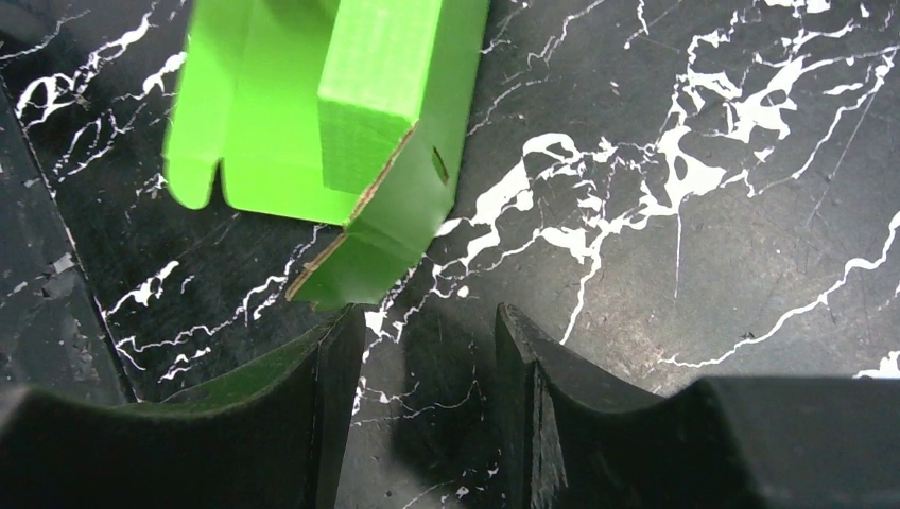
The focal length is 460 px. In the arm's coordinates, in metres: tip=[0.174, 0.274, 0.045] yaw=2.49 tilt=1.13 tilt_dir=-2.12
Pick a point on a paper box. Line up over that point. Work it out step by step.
Paper box: pixel (326, 85)
Going straight down, the gripper lands at: (447, 323)
Error right in the image: about -0.007 m
Error up in the image: about 0.044 m
Image right, in the arm's axes = (cos(yaw), sin(yaw)) = (cos(2.49), sin(2.49)) = (-0.795, 0.606)
Image up, in the arm's axes = (-sin(yaw), cos(yaw)) = (-0.606, -0.795)
Move = error right * image right + error up * image up = -0.007 * (-0.795, 0.606) + 0.044 * (-0.606, -0.795) = (-0.021, -0.039) m
Target = tip + move = (0.174, 0.274) + (-0.021, -0.039) = (0.153, 0.235) m
Distance to move = sqrt((-0.021)^2 + (-0.039)^2) = 0.044 m
Lined up before the move (within 0.02 m)? 0.044 >= 0.02, so no
